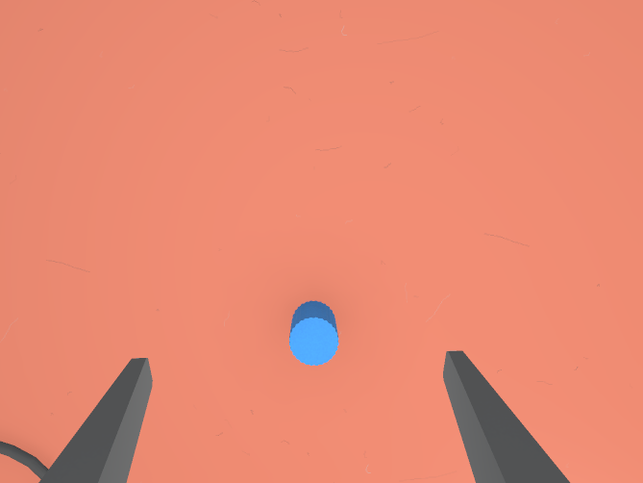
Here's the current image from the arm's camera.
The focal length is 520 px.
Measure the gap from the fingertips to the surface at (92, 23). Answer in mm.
164 millimeters

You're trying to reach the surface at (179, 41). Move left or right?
Left

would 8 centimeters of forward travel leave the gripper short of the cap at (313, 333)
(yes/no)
No

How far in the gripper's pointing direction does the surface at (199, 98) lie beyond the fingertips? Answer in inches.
4.2 inches

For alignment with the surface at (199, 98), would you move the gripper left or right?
Left

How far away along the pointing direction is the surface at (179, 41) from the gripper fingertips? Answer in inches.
4.5 inches

